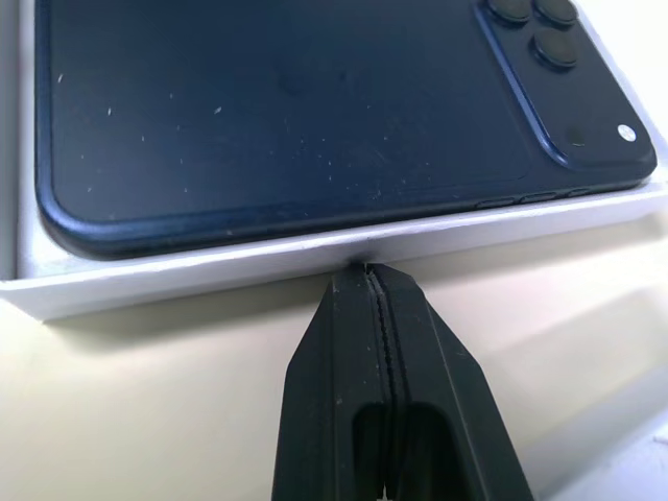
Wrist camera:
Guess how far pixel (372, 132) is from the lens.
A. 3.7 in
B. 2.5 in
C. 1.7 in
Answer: A. 3.7 in
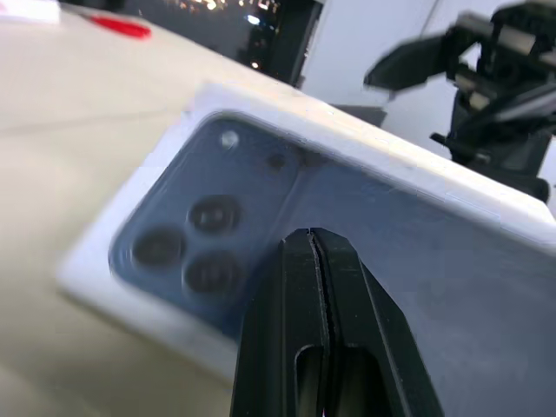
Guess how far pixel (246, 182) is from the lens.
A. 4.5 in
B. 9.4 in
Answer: A. 4.5 in
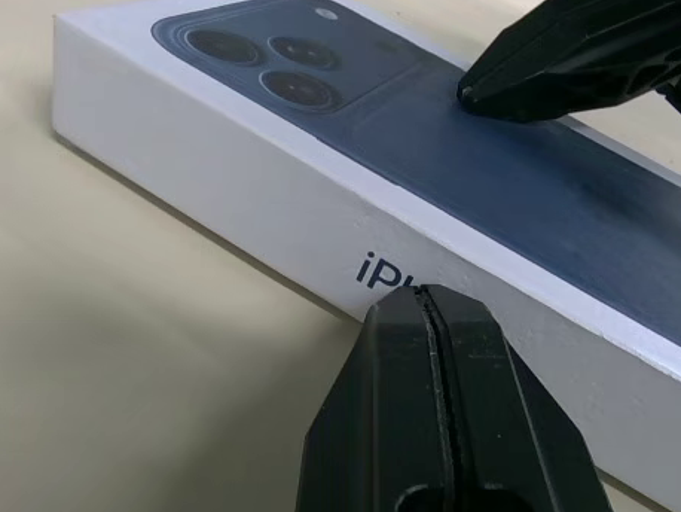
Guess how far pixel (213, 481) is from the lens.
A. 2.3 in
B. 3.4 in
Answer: B. 3.4 in
